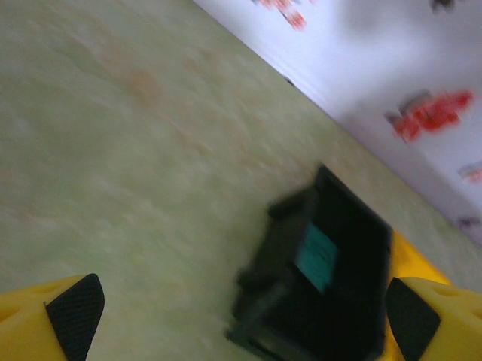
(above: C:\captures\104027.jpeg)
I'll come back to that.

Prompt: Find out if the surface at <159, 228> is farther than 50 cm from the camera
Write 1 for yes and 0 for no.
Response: 0

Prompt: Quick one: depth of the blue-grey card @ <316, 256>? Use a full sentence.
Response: Seen from the camera, the blue-grey card @ <316, 256> lies at a depth of 34.0 cm.

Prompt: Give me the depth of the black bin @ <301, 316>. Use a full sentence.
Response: The range from the camera to the black bin @ <301, 316> is 30.7 cm.

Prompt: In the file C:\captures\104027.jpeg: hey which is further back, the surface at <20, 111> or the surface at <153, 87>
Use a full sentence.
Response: Of the surface at <20, 111> and the surface at <153, 87>, the one with the larger depth is the surface at <153, 87>.

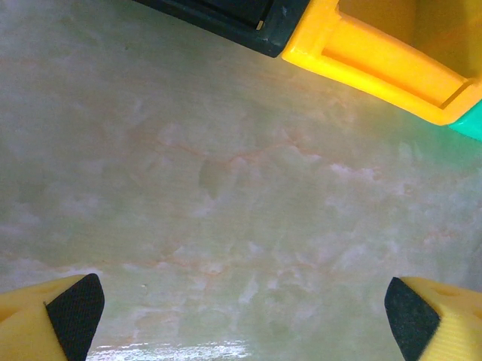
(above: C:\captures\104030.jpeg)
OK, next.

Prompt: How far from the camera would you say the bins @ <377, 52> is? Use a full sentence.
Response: Measured from the camera, the bins @ <377, 52> is 14.6 cm away.

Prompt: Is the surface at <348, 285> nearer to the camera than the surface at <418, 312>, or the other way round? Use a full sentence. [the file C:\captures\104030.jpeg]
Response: Depth-wise, of the surface at <418, 312> and the surface at <348, 285>, the nearer is the surface at <418, 312>.

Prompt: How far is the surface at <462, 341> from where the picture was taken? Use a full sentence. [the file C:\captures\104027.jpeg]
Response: The estimated depth of the surface at <462, 341> from the camera is 6.3 cm.

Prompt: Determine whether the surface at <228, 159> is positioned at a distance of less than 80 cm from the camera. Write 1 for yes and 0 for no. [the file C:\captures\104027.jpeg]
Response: 1

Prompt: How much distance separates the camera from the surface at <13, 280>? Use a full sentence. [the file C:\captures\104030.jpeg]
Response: The surface at <13, 280> lies at roughly 12.3 cm from the camera.

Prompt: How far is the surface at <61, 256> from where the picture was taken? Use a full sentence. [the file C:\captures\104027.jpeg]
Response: The distance between the lens and the surface at <61, 256> is 21.7 cm.

